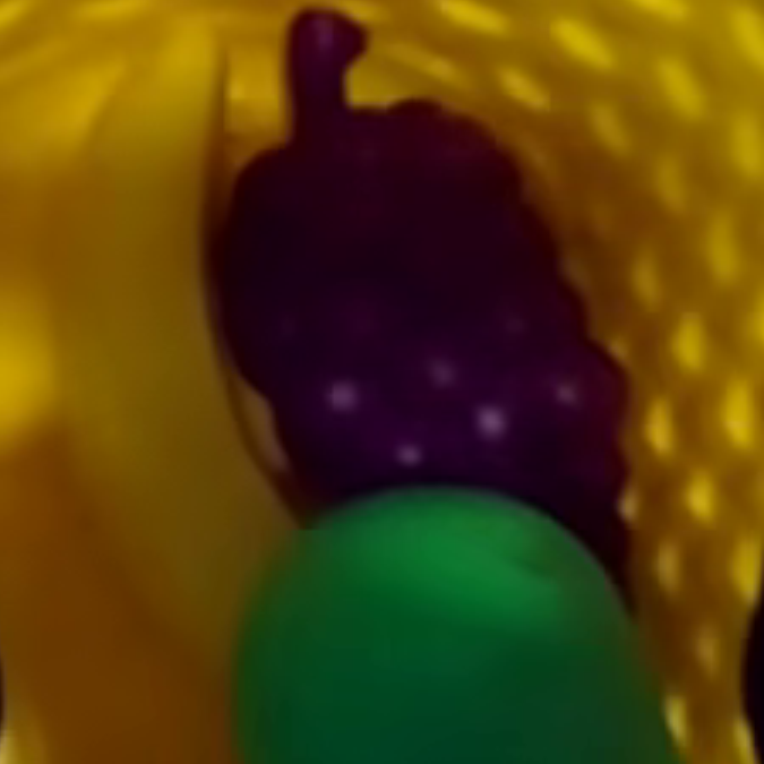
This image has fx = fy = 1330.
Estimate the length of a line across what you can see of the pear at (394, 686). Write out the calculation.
Actual size ~ 6.4 cm
Edge pixels: (235, 677), (658, 702)
Size in pixels = sqrt((658 - 235)**2 + (702 - 677)**2) = 424 px
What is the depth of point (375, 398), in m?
0.228
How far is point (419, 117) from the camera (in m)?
0.233
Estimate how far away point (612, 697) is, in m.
0.189
